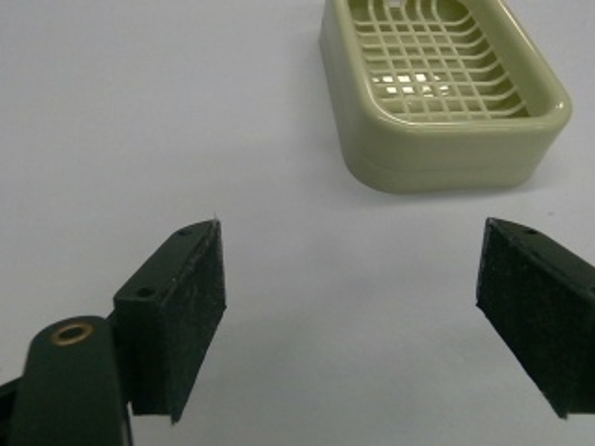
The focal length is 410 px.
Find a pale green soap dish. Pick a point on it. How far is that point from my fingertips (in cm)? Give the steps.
Where the fingertips would meet: at (345, 250), depth ≈ 11.4 cm
Pale green soap dish: at (450, 101), depth ≈ 17.8 cm
Forward = object depth - fingertip depth = 17.8 - 11.4 = 6.4 cm
Right of the fingertips ≈ 5.2 cm
Down from the fingertips ≈ -6.1 cm
Straight-line distance = √(forward² + right² + down²) = √(6.4² + 5.2² + (-6.1)²) = 10.3 cm
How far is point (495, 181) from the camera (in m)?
0.169
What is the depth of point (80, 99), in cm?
19.0
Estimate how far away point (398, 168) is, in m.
0.158
